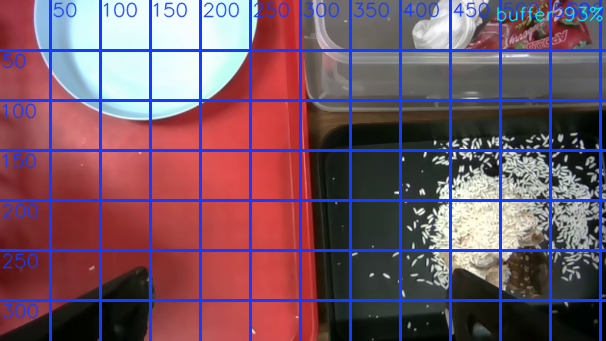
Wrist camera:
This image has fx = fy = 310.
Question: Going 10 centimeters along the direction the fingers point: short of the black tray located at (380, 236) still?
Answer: Yes.

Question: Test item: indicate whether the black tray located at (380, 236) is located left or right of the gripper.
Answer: Looks like right.

